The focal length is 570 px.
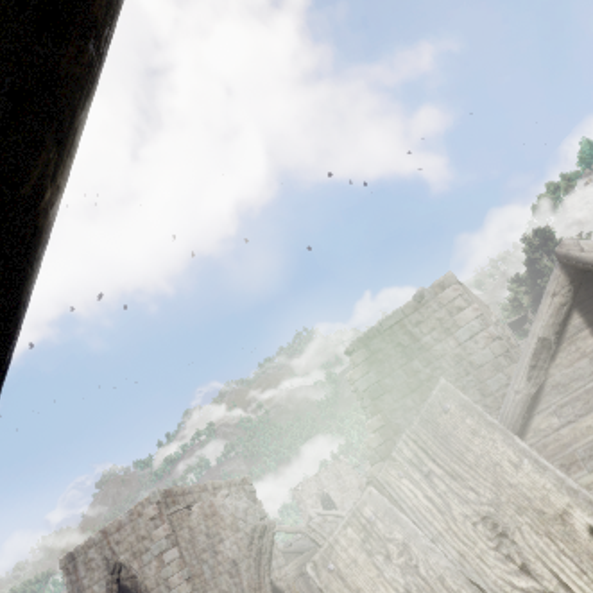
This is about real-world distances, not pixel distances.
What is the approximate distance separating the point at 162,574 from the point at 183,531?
1621 millimetres

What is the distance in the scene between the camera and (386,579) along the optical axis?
116 cm

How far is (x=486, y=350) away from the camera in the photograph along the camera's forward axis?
16777mm

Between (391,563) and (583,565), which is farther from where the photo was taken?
(391,563)

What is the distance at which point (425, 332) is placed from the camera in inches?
701

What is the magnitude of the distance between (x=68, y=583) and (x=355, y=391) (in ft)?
44.8

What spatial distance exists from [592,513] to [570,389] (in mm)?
8812

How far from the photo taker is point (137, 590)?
24530mm

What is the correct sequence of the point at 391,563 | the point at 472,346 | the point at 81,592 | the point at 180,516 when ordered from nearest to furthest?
the point at 391,563
the point at 472,346
the point at 180,516
the point at 81,592

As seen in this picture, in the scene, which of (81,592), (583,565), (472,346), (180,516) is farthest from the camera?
(81,592)

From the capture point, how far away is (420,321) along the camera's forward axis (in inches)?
706

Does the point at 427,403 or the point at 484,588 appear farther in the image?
the point at 427,403

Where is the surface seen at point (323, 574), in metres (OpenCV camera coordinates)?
(0.06, 0.60, 1.24)

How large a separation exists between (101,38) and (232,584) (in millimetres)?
20875

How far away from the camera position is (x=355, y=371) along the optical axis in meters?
18.6

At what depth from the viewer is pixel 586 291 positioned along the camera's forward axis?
354 inches

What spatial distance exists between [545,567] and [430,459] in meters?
0.28

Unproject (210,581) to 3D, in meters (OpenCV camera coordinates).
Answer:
(-2.99, 9.88, 19.72)

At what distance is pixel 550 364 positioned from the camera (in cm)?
913

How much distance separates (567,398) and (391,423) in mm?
9217

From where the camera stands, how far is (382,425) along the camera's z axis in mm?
17848

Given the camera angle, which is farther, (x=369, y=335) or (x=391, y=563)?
(x=369, y=335)

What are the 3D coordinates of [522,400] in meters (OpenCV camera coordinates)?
(3.51, 1.63, 9.03)
